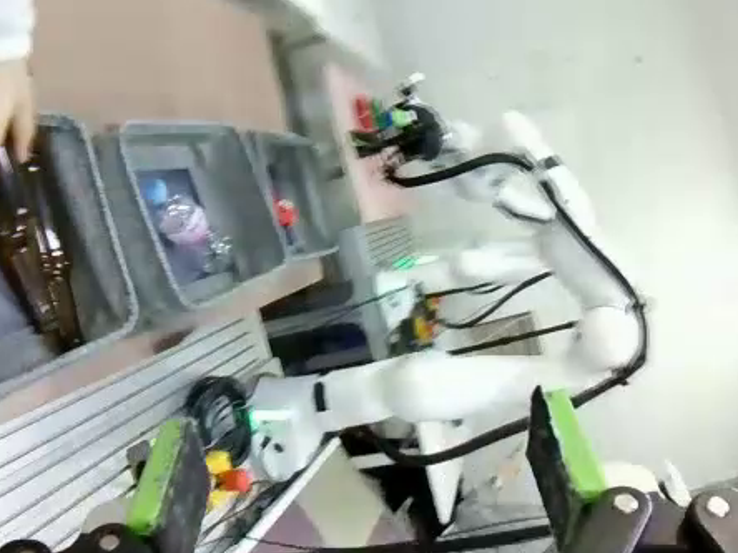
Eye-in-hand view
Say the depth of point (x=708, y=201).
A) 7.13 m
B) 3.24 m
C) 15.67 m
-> B) 3.24 m
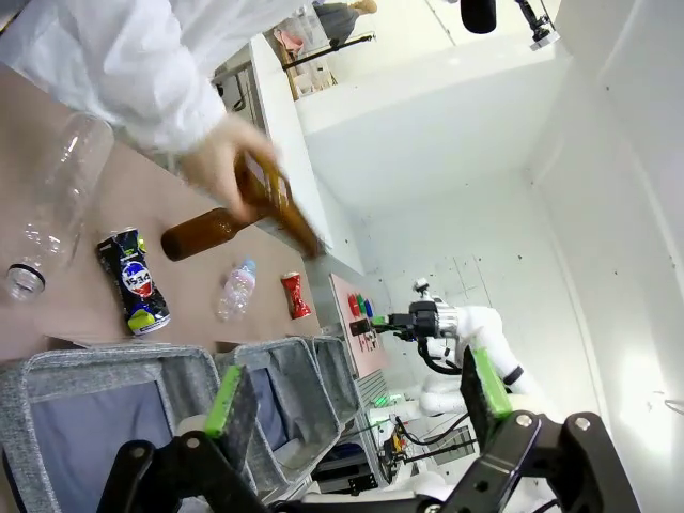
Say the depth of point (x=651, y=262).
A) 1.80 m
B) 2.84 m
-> A) 1.80 m
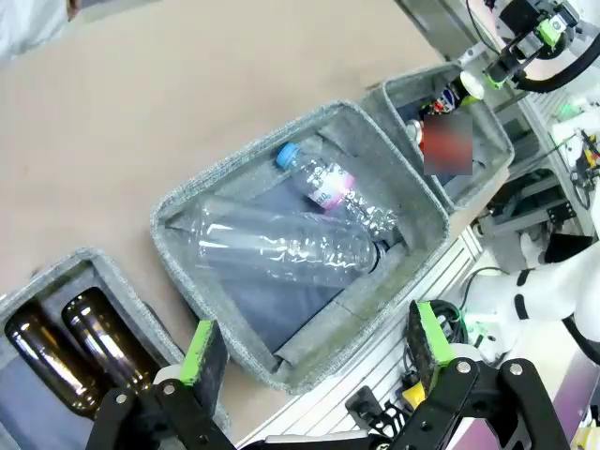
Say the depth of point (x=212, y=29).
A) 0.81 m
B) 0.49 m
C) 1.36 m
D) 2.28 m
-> B) 0.49 m
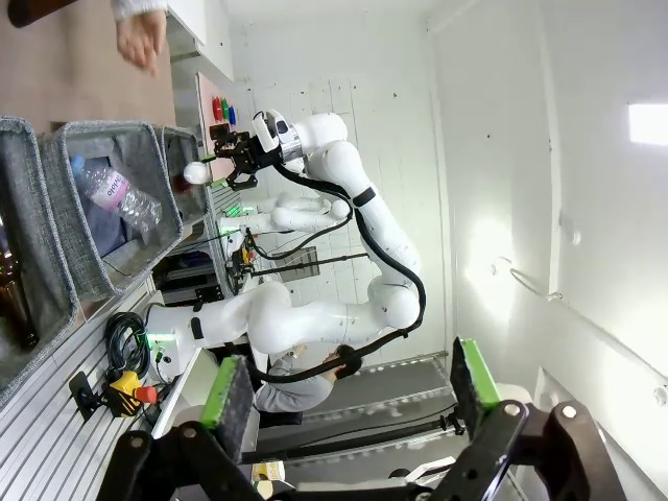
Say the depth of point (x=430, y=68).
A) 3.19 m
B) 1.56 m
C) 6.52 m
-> A) 3.19 m
